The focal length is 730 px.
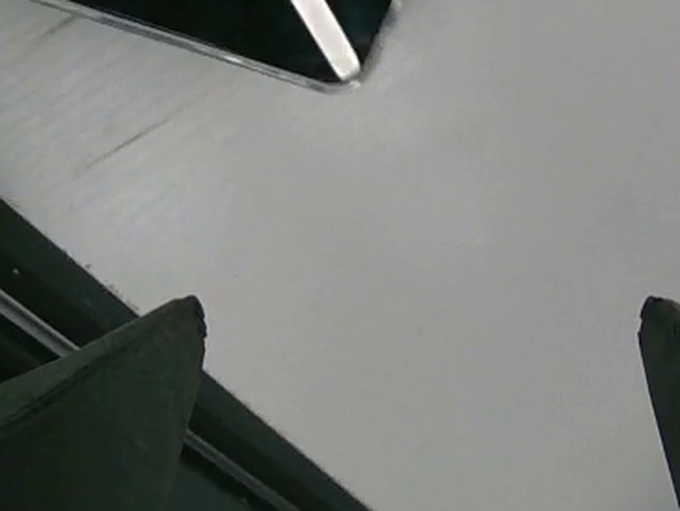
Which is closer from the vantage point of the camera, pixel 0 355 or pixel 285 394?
pixel 0 355

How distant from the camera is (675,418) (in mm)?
122

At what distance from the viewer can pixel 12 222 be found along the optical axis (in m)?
0.256

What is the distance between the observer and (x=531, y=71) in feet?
0.837

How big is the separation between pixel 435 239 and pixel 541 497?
0.758 feet

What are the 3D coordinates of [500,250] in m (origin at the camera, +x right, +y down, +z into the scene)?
(0.069, -0.002, 0.308)

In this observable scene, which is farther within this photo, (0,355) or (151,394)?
(0,355)

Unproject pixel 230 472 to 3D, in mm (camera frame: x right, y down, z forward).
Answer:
(-51, 103, 362)

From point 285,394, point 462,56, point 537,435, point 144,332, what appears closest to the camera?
point 144,332

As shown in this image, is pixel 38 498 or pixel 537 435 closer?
pixel 38 498

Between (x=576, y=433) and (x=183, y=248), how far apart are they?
0.842 ft

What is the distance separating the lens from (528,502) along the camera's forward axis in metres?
0.445

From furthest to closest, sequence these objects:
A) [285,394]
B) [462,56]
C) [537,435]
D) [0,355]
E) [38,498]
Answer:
[537,435] > [285,394] > [0,355] > [462,56] > [38,498]

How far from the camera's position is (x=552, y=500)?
45.1cm

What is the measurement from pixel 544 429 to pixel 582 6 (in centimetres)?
24.3

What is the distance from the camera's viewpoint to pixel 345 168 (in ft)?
0.874

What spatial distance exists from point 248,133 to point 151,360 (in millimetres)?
138

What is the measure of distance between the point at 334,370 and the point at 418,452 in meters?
0.086

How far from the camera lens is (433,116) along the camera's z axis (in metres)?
0.260

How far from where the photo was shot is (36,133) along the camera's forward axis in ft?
0.776

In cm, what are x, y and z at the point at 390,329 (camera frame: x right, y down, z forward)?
(2.3, 3.2, 32.4)

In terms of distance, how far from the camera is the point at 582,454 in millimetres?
424

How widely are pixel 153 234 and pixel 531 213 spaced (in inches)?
5.85
